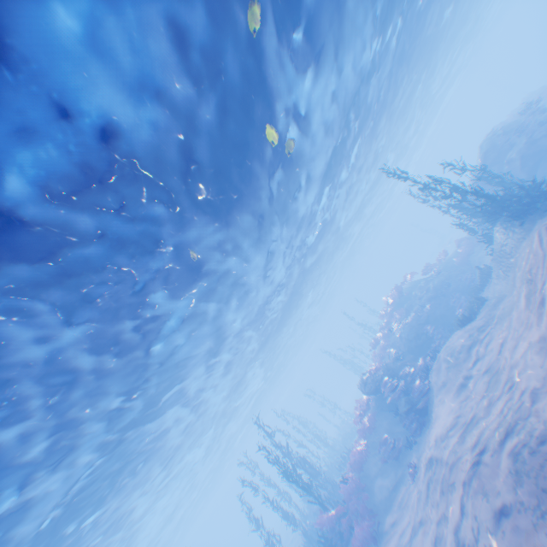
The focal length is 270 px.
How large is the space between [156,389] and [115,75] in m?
14.3

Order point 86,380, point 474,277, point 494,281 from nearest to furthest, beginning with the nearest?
point 86,380 < point 494,281 < point 474,277

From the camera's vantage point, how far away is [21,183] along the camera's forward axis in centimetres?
577

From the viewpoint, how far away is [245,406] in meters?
39.4

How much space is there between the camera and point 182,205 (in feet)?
32.2

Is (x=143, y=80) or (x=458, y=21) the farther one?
(x=458, y=21)

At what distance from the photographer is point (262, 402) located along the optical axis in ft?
171

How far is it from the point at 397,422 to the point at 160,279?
16139mm

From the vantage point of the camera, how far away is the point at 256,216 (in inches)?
576

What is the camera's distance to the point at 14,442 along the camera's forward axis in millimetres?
8953

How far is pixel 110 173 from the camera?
7.17 meters

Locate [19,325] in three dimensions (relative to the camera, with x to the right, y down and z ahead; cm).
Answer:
(-669, 136, 720)

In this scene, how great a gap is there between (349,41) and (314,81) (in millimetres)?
3187

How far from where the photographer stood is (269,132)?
8.06 meters

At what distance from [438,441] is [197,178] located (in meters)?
13.2

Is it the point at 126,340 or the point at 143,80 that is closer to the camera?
the point at 143,80

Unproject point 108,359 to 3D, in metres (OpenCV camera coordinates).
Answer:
(-6.44, 3.36, 10.70)

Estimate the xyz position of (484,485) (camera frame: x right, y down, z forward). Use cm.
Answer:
(503, 505, 652)

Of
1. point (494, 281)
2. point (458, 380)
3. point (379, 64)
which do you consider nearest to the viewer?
point (458, 380)

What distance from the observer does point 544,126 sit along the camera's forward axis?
61.7 feet

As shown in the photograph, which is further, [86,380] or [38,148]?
[86,380]

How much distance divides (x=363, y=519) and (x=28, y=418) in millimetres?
14953

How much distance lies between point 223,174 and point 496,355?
12299 mm
